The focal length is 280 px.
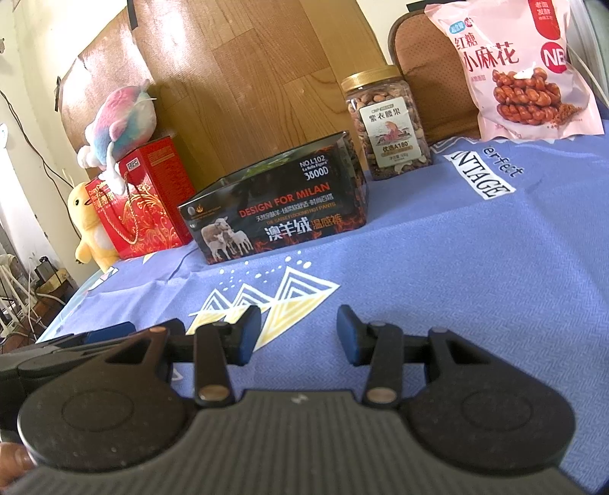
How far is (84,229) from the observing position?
19.99 inches

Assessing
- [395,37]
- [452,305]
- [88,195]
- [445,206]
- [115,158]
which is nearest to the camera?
[452,305]

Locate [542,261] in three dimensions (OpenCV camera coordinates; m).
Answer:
(0.149, 0.009, 0.127)

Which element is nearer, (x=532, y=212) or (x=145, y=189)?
(x=532, y=212)

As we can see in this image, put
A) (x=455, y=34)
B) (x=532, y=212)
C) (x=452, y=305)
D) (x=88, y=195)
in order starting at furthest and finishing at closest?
(x=88, y=195) → (x=455, y=34) → (x=532, y=212) → (x=452, y=305)

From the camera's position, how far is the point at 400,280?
0.180 m

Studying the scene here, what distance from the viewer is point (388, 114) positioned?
328mm

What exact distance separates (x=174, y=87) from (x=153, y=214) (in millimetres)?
253

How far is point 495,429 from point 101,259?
71.1 centimetres

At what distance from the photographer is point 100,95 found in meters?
0.467

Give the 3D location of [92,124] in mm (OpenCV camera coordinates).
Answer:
(-453, -268, 455)

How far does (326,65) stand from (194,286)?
386 mm

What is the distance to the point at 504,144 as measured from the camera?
269mm

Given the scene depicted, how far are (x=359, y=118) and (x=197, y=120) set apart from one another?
0.317 metres

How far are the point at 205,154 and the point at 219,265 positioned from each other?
0.297 meters

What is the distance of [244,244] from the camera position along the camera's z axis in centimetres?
31.1

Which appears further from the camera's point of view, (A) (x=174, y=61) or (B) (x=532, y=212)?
(A) (x=174, y=61)

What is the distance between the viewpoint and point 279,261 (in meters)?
0.267

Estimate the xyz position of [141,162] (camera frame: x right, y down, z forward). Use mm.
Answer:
(-265, -142, 409)

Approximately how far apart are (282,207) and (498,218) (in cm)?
19.7

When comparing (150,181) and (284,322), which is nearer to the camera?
(284,322)

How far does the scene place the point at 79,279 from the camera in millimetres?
649

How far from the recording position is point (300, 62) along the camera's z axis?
0.394 metres
